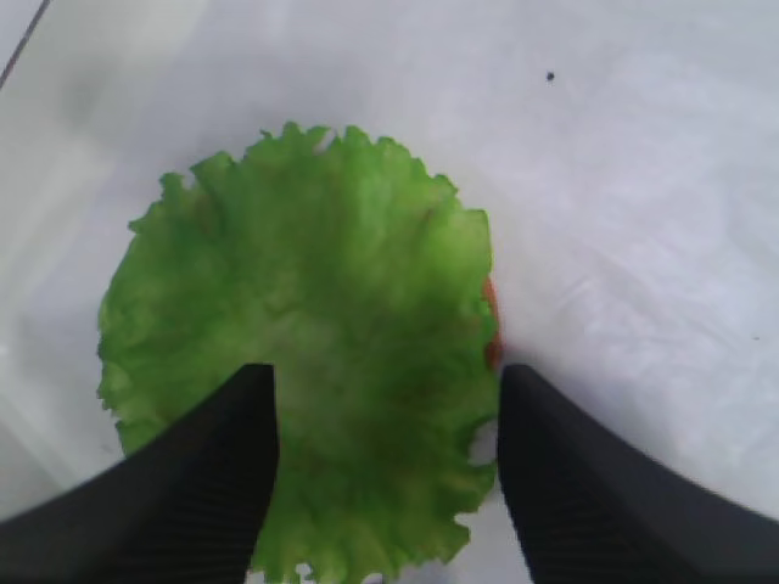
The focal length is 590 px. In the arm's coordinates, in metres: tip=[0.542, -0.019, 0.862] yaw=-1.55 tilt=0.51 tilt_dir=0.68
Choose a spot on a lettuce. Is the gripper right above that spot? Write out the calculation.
Lettuce: at (329, 262)
Going straight down, the gripper lands at: (419, 379)
Offset right in the picture ≈ -0.023 m
Offset up in the picture ≈ 0.028 m
Picture right, in the arm's axes = (cos(yaw), sin(yaw)) = (cos(-1.55), sin(-1.55)) = (0.021, -1.000)
Picture up, in the arm's axes = (-sin(yaw), cos(yaw)) = (1.000, 0.021)
Move = offset right · picture right + offset up · picture up = -0.023 · (0.021, -1.000) + 0.028 · (1.000, 0.021) = (0.028, 0.024) m
Target = tip + move = (0.542, -0.019) + (0.028, 0.024) = (0.570, 0.005) m
Length of the move = √(0.028² + 0.024²) = 0.037 m
Lined up (within 0.02 m)? 0.037 ≥ 0.02, so no
